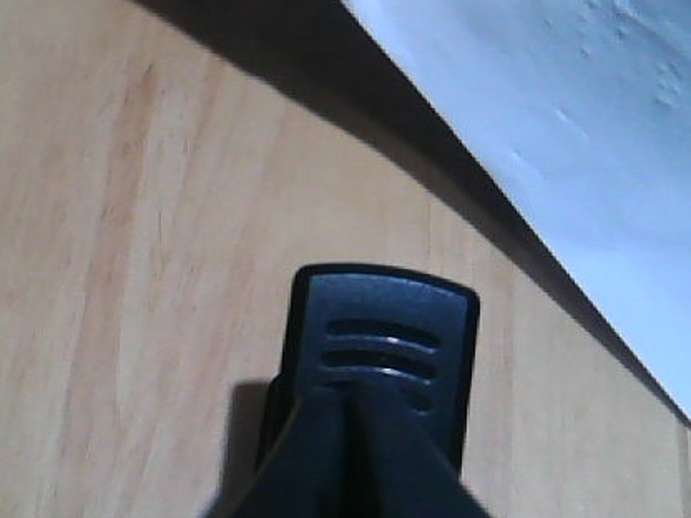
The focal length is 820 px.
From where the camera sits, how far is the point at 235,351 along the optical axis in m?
0.22

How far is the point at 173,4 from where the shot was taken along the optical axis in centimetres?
26.2

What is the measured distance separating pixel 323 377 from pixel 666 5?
12.9cm

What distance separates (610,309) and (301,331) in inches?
4.87

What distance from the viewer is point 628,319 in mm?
227

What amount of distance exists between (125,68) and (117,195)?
0.148 ft

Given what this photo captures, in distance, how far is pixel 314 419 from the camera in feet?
0.34

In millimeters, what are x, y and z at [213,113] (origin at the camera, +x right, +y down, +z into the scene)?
(-41, -44, 249)

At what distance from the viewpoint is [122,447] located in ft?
0.67

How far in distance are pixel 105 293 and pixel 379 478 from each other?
0.15m

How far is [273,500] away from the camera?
0.09 meters

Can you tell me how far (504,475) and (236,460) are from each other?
2.67 inches

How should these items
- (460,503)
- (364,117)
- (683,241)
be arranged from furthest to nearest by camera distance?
(364,117), (683,241), (460,503)

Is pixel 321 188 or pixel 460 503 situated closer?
pixel 460 503

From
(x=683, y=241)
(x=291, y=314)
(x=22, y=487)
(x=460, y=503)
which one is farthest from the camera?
(x=683, y=241)

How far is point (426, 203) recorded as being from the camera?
24.1 centimetres

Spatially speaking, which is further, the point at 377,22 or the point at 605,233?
the point at 605,233

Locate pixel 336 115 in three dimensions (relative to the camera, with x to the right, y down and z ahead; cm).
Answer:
(-0.3, -4.4, 25.0)

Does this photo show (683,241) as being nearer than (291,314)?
No

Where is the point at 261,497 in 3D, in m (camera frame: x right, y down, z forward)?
(-0.009, 0.025, 0.085)

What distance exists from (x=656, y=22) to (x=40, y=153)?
0.563ft

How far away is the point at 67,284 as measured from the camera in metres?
0.22

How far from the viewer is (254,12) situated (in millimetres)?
263
